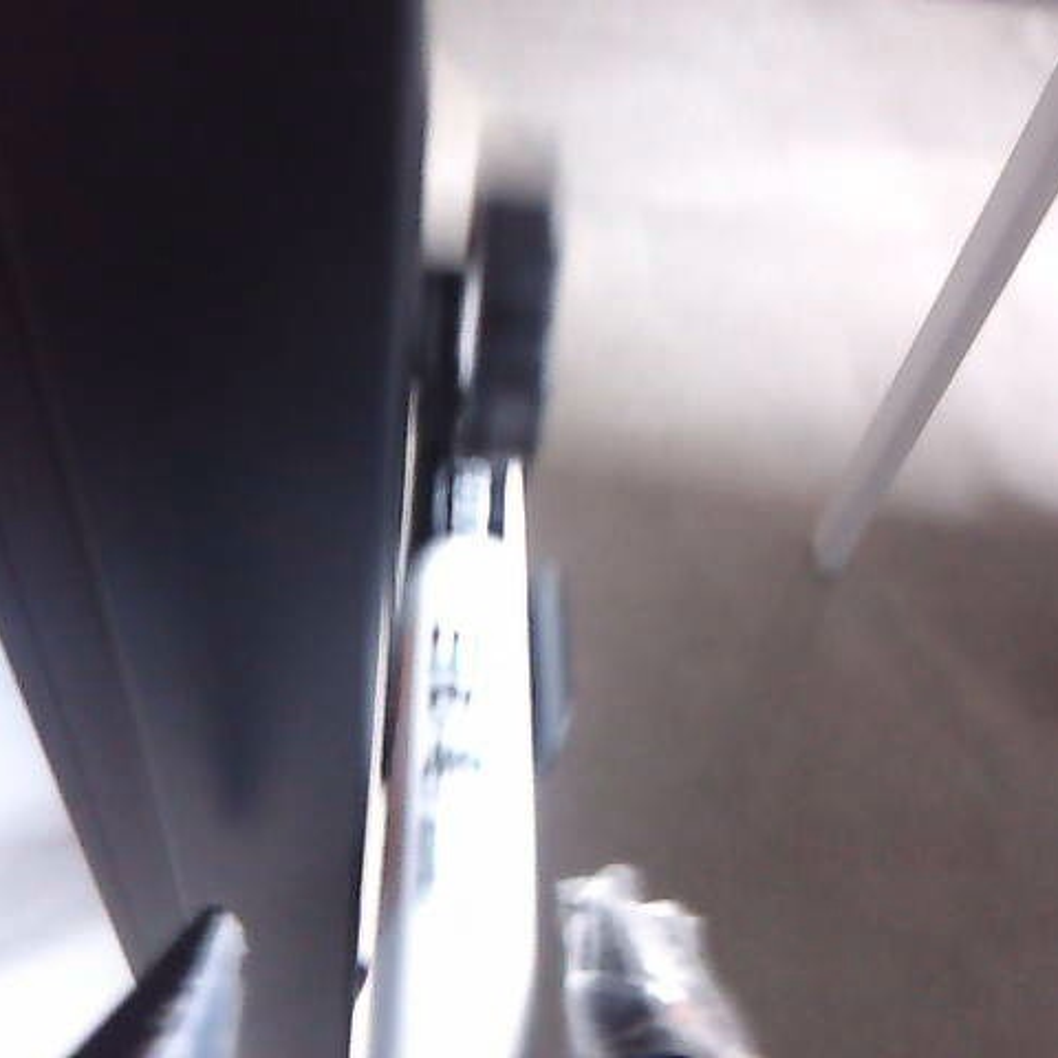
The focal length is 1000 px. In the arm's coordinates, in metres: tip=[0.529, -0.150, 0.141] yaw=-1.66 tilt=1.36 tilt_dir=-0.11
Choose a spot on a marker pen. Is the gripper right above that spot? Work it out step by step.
Marker pen: pixel (446, 816)
Going straight down, the gripper lands at: (408, 915)
Gap right in the image ~ 0.002 m
Gap up in the image ~ 0.006 m
Image right, in the arm's axes = (cos(yaw), sin(yaw)) = (cos(-1.66), sin(-1.66)) = (-0.089, -0.996)
Image up, in the arm's axes = (-sin(yaw), cos(yaw)) = (0.996, -0.089)
Move = gap right * image right + gap up * image up = 0.002 * (-0.089, -0.996) + 0.006 * (0.996, -0.089) = (0.006, -0.003) m
Goal = tip + move = (0.529, -0.150) + (0.006, -0.003) = (0.535, -0.153) m
Distance to move = sqrt(0.006**2 + (-0.003)**2) = 0.007 m
Lined up (within 0.02 m)? 0.007 < 0.02, so yes
